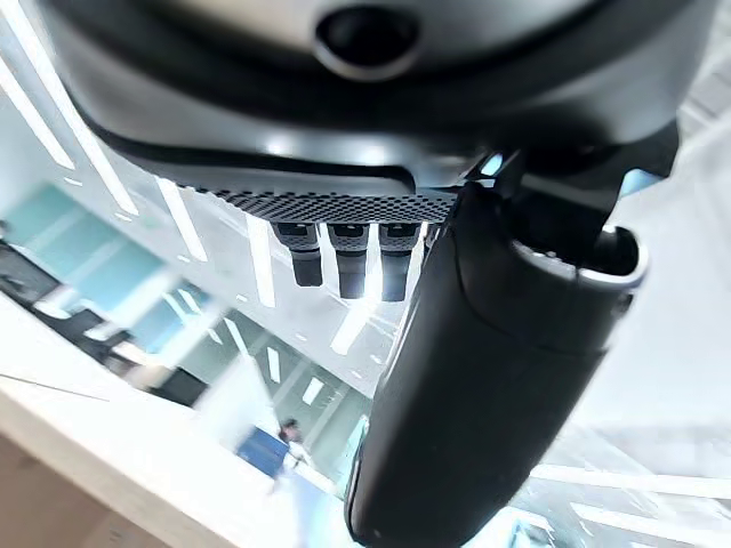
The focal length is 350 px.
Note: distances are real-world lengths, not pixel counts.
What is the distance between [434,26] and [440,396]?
5.8 cm

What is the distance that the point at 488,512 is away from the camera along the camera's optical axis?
0.073 metres

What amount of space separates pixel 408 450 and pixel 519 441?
0.072 ft

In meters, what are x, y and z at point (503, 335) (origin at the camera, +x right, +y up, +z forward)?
(0.021, -0.008, 0.059)

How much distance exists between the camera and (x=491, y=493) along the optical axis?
0.233 feet

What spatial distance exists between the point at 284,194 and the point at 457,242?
4.1 cm

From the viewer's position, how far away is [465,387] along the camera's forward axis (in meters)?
0.065

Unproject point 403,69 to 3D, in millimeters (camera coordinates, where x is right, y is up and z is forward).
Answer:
(3, 29, 46)

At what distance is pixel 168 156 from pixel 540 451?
88 mm

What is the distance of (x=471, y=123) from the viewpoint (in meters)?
0.051

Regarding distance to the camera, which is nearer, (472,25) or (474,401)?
(472,25)

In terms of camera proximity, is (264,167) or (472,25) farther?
(264,167)

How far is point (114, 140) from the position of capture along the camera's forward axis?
61 millimetres

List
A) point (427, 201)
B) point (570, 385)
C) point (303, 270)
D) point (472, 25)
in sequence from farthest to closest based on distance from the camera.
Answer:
point (303, 270), point (427, 201), point (570, 385), point (472, 25)

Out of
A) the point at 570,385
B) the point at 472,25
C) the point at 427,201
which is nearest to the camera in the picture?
the point at 472,25

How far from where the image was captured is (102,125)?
0.191 feet

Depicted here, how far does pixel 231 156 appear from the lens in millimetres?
61

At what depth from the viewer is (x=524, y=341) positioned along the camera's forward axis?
5.9 cm

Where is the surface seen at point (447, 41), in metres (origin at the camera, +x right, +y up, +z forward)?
(0.008, 0.031, 0.043)

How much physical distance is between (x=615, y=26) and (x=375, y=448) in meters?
0.081

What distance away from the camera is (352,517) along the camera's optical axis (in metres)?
0.085
